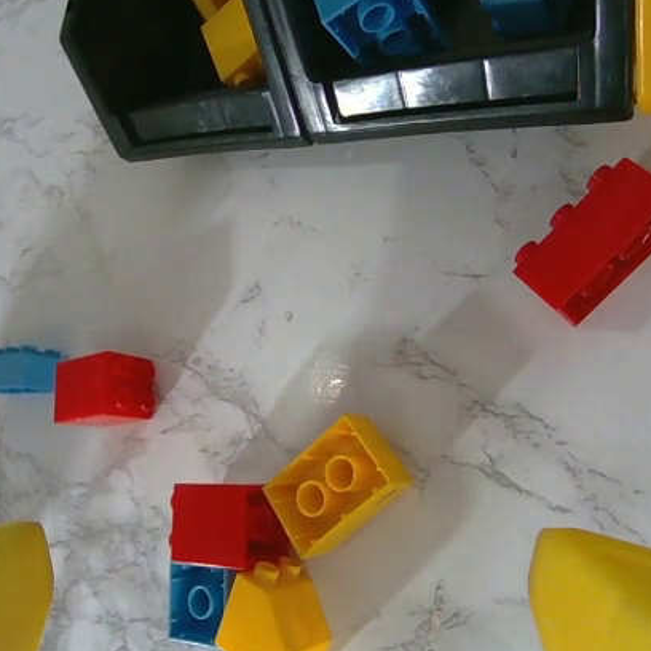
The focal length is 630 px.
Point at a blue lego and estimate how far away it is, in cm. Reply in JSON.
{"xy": [8, 370], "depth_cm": 34.9}
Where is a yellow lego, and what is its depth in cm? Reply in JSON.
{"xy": [335, 481], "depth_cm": 23.5}
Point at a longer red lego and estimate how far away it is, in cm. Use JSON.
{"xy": [599, 240], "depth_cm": 18.9}
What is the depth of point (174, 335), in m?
0.325
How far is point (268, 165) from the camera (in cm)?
31.2
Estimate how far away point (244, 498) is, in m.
0.243
